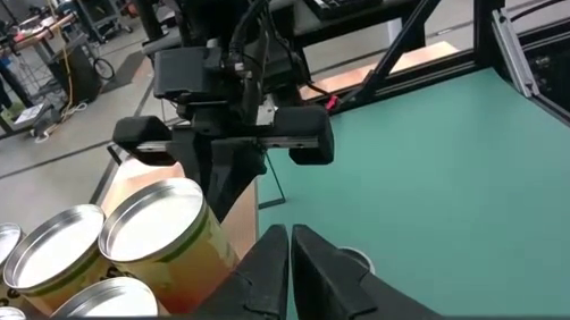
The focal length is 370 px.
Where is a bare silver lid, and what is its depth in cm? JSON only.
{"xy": [154, 217], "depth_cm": 21.8}
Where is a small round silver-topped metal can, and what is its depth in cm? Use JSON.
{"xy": [119, 297], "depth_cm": 17.2}
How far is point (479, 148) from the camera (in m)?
0.514
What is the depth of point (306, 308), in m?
0.084
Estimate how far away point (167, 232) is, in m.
0.201
